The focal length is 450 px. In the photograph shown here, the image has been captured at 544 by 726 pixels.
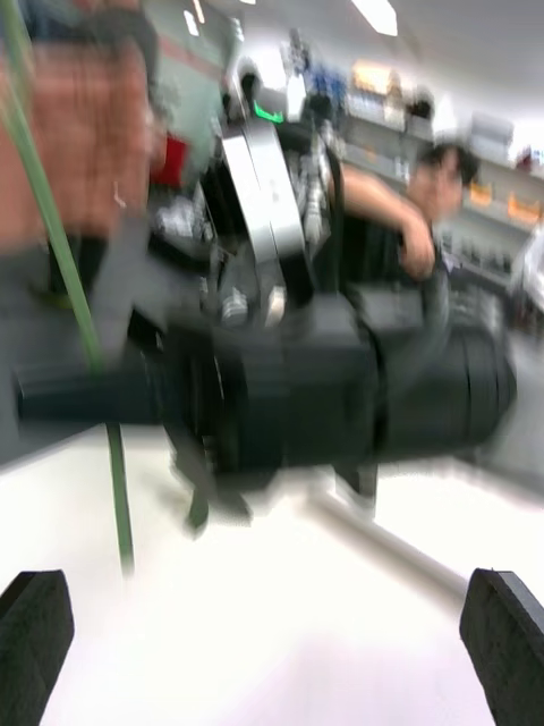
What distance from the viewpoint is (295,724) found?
1.192 feet

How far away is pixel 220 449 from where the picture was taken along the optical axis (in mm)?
139

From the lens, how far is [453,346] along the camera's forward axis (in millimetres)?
188

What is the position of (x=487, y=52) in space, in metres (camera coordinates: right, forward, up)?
(2.324, 4.679, 3.312)

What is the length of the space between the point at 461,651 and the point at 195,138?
6.962m

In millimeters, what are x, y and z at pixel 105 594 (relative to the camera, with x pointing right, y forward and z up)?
(-149, 401, -211)

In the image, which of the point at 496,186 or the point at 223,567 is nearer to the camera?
the point at 223,567

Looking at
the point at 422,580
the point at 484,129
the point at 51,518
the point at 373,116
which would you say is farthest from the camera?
the point at 373,116

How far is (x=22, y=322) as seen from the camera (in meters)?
2.122

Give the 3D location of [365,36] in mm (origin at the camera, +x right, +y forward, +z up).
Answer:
(1200, 5497, 4088)

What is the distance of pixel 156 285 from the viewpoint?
326.5 cm

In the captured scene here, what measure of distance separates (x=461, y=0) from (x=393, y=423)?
5.401m

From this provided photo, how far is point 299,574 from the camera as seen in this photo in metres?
0.500

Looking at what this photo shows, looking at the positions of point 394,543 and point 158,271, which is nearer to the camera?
point 394,543

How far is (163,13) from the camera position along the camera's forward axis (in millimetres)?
5218

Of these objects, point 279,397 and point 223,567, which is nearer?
point 279,397

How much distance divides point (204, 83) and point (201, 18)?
0.709 meters

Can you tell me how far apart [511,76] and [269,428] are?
632.2 cm

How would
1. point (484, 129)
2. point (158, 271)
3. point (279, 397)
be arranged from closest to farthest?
point (279, 397)
point (158, 271)
point (484, 129)

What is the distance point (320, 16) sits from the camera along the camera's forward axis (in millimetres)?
5523

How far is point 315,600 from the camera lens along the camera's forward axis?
1.560 ft

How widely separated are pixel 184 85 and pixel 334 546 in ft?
21.891

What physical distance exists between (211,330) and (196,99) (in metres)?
6.940
